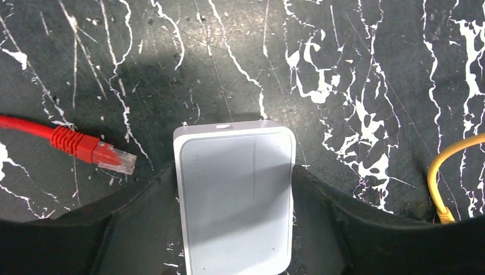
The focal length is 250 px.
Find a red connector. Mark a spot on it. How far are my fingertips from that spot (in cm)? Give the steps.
Where the fingertips would meet: at (234, 169), depth ≈ 14.9 cm
Red connector: at (81, 145), depth ≈ 13.0 cm
Forward = object depth - fingertip depth = 13.0 - 14.9 = -1.9 cm
Right of the fingertips ≈ -8.1 cm
Down from the fingertips ≈ -1.5 cm
Distance = √(forward² + right² + down²) = √((-1.9)² + (-8.1)² + (-1.5)²) = 8.5 cm
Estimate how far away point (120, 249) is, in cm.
7.1
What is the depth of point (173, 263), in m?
0.172
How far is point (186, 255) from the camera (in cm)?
14.4
